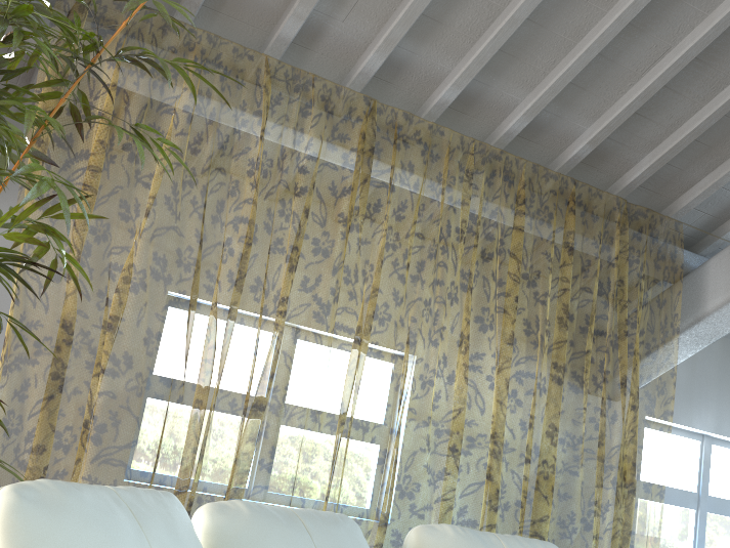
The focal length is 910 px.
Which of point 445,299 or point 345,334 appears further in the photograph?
point 345,334

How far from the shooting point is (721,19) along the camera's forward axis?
4.05m

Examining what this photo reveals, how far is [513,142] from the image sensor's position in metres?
4.70

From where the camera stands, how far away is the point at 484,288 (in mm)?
9897

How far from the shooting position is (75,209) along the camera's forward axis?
29.4 feet

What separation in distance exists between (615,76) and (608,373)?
18.0 ft

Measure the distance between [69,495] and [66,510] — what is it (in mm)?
33

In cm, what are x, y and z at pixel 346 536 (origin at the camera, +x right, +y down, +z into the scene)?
(-4, 53, 185)

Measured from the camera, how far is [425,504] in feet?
28.8

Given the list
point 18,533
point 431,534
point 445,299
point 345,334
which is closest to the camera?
point 18,533

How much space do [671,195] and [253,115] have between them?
5.56 metres

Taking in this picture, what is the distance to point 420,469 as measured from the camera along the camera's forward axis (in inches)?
356

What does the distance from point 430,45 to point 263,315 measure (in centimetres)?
558

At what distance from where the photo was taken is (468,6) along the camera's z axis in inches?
156

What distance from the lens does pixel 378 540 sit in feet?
39.8

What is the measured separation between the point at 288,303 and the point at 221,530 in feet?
26.2

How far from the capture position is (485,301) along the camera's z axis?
9.85 m

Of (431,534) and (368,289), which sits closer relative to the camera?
(431,534)

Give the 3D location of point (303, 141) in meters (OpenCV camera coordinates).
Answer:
(-0.64, -1.37, 9.38)

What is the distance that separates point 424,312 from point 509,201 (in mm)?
1468

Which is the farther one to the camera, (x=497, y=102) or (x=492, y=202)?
(x=492, y=202)

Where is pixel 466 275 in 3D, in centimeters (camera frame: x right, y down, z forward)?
(108, 1, 972)

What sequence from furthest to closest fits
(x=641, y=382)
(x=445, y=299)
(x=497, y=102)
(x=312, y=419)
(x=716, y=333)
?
(x=641, y=382), (x=312, y=419), (x=445, y=299), (x=716, y=333), (x=497, y=102)
